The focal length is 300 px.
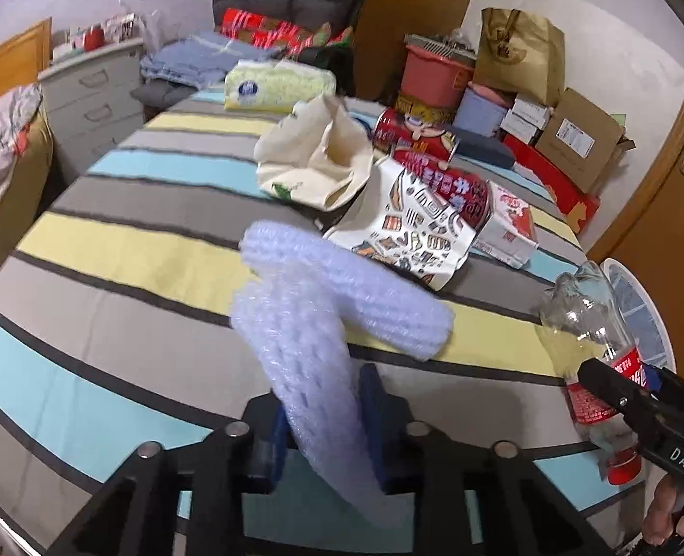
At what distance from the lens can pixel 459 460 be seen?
62mm

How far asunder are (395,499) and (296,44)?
0.890 metres

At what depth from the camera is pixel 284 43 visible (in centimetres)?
60.8

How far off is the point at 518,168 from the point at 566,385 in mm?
390

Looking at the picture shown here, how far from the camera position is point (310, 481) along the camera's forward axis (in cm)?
10.1

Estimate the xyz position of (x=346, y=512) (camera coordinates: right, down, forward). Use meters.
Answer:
(0.003, 0.096, 0.095)

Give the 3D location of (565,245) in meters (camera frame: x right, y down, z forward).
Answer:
(0.279, -0.045, 0.294)

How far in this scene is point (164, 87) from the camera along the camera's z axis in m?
0.493

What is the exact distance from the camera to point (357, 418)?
0.327 ft

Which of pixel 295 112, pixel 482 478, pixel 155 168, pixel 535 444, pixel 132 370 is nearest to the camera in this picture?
pixel 482 478

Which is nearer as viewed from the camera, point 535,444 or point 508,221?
point 535,444

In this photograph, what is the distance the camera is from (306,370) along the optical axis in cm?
10.1

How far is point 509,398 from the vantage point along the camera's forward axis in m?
0.147

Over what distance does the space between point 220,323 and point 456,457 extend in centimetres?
11.9

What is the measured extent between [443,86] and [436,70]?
0.064 metres

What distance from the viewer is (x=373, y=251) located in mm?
174

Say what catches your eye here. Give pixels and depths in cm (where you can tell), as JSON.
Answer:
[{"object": "cream bag", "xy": [318, 159], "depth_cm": 17.5}, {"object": "striped table", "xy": [138, 245], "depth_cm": 15.4}, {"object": "tissue pack", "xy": [280, 84], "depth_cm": 28.9}, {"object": "white foam net sleeve", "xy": [303, 357]}]

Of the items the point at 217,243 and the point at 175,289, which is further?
the point at 217,243
